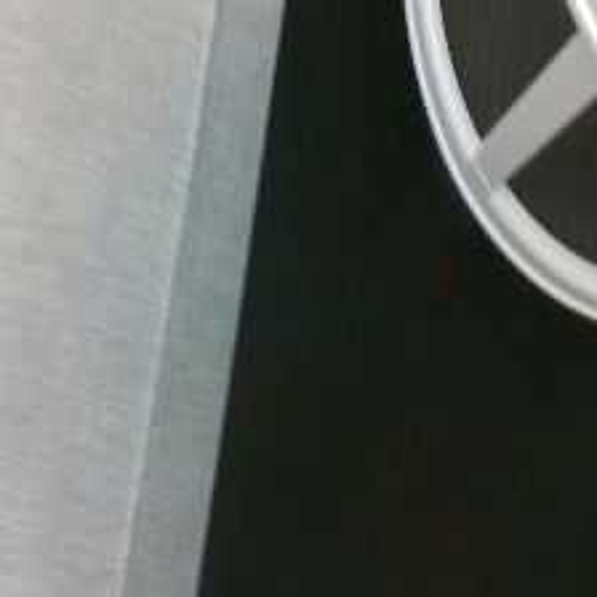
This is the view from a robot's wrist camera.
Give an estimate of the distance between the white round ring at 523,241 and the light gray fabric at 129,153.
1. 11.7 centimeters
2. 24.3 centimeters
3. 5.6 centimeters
2.
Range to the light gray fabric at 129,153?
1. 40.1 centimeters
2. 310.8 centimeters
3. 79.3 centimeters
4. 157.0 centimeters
1.
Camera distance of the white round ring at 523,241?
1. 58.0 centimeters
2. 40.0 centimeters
2.
